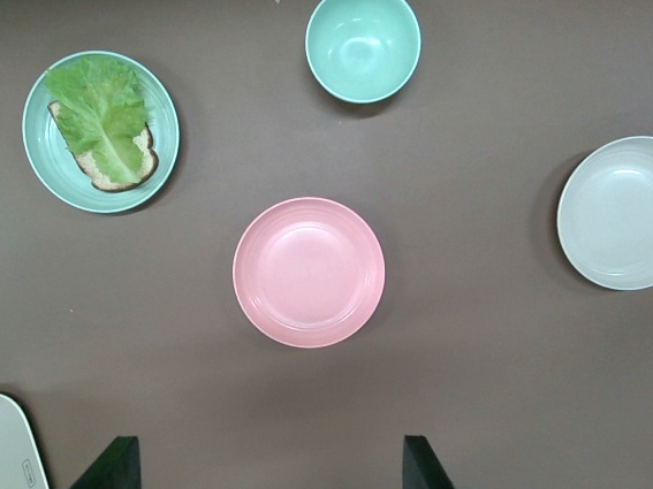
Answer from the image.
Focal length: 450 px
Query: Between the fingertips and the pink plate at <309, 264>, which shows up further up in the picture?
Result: the pink plate at <309, 264>
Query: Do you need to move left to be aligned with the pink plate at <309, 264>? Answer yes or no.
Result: no
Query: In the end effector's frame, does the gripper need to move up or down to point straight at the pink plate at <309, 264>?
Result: up
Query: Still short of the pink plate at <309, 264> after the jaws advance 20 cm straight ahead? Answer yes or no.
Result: yes
